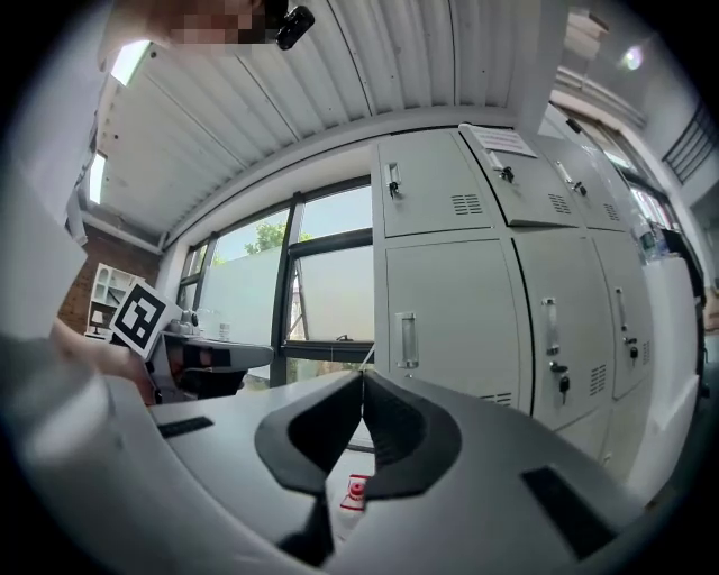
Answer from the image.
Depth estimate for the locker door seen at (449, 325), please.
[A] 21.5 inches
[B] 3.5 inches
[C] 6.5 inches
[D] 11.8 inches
D
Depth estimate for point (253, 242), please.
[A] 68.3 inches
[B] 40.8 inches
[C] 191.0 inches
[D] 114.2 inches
A
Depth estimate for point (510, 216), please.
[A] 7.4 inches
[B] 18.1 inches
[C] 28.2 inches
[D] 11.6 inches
D
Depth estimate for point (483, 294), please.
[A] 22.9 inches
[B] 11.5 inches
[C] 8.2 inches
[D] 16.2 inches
B
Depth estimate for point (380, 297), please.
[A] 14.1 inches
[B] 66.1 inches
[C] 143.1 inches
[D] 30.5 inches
A
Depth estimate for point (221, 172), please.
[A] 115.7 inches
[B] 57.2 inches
B
